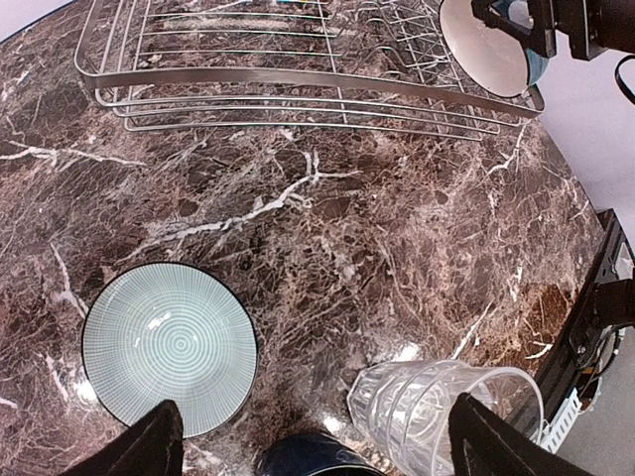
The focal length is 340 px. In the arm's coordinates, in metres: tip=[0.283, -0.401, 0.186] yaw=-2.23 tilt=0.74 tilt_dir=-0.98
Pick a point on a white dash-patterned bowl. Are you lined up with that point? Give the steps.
White dash-patterned bowl: at (169, 334)
Going straight down, the gripper lands at: (254, 367)
Error right in the picture ≈ -0.060 m
Error up in the picture ≈ 0.024 m
Picture right, in the arm's axes = (cos(yaw), sin(yaw)) = (cos(-2.23), sin(-2.23)) = (-0.612, -0.790)
Picture up, in the arm's axes = (-sin(yaw), cos(yaw)) = (0.790, -0.612)
Move = error right · picture right + error up · picture up = -0.060 · (-0.612, -0.790) + 0.024 · (0.790, -0.612) = (0.056, 0.033) m
Goal = tip + move = (0.283, -0.401) + (0.056, 0.033) = (0.339, -0.368) m
Length of the move = √(0.056² + 0.033²) = 0.065 m
Lined up (within 0.02 m)? 0.065 ≥ 0.02, so no
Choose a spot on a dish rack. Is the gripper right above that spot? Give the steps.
Dish rack: at (259, 40)
Going straight down, the gripper lands at: (254, 367)
Error right in the picture ≈ -0.011 m
Error up in the picture ≈ 0.327 m
Picture right, in the arm's axes = (cos(yaw), sin(yaw)) = (cos(-2.23), sin(-2.23)) = (-0.612, -0.790)
Picture up, in the arm's axes = (-sin(yaw), cos(yaw)) = (0.790, -0.612)
Move = error right · picture right + error up · picture up = -0.011 · (-0.612, -0.790) + 0.327 · (0.790, -0.612) = (0.265, -0.191) m
Goal = tip + move = (0.283, -0.401) + (0.265, -0.191) = (0.548, -0.592) m
Length of the move = √(0.265² + (-0.191)²) = 0.327 m
Lined up (within 0.02 m)? 0.327 ≥ 0.02, so no
